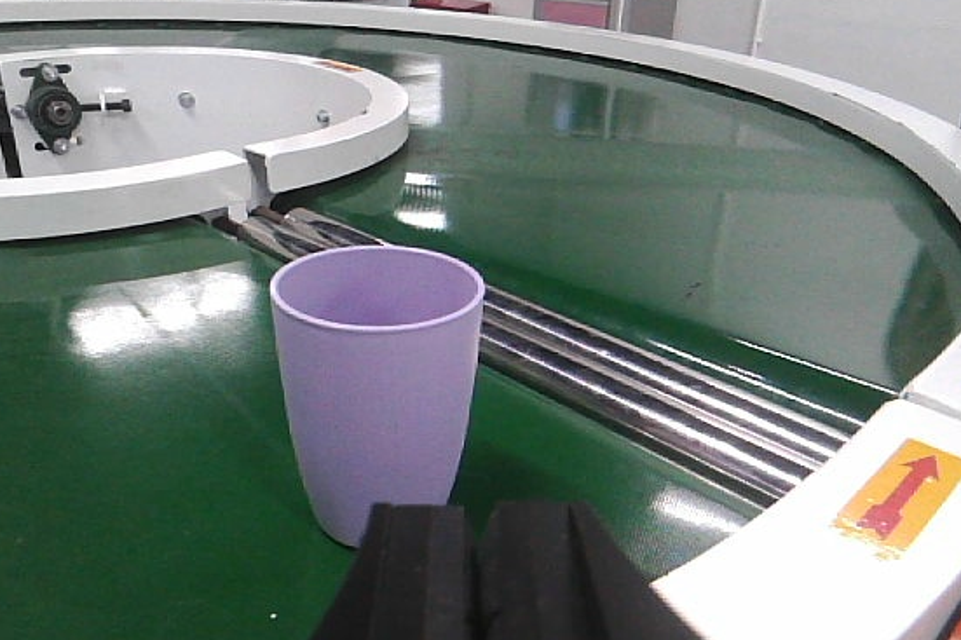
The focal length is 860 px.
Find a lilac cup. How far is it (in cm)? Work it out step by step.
Pixel: (379, 388)
Edges: (285, 405), (473, 381)
Span in the image = √((473 − 285)² + (405 − 381)²) = 190 px
Physical span ≈ 6.7 cm
Distance = focal length × physical span ÷ span in the image = 860 × 6.7 ÷ 190 = 30.3 cm
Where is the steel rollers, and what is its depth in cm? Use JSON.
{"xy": [649, 384], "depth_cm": 45.8}
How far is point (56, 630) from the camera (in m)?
0.292
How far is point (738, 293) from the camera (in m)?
0.562
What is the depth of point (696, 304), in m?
0.547
